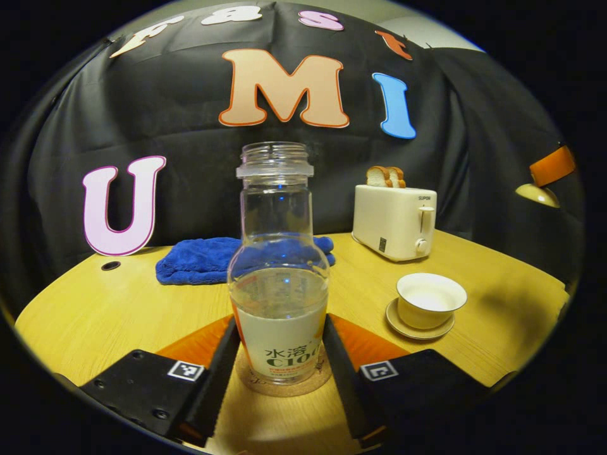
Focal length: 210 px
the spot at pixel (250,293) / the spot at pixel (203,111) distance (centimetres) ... 50
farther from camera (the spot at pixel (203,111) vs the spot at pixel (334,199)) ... spot at pixel (334,199)
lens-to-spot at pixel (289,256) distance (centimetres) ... 9
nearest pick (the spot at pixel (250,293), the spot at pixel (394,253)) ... spot at pixel (250,293)
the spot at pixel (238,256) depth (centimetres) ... 10
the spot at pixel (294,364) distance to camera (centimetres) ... 10
